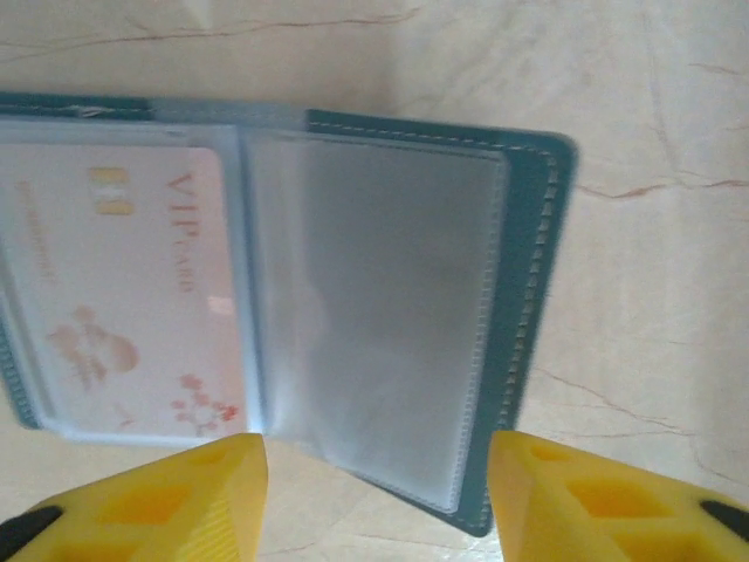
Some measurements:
[request] How far to the side of the end effector does the white credit card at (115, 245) lie, in cm?
[reply] left 6.5 centimetres
[request] For this image, determine the depth of the white credit card. Measure in cm.
[reply] around 11.5 centimetres
[request] Would moving the gripper 7 centimetres in its pointing direction leave it still before the card holder at (370, 256)? Return a boolean.
[reply] false
[request] aligned with the card holder at (370, 256) within 1 centimetre? Return a boolean.
[reply] false
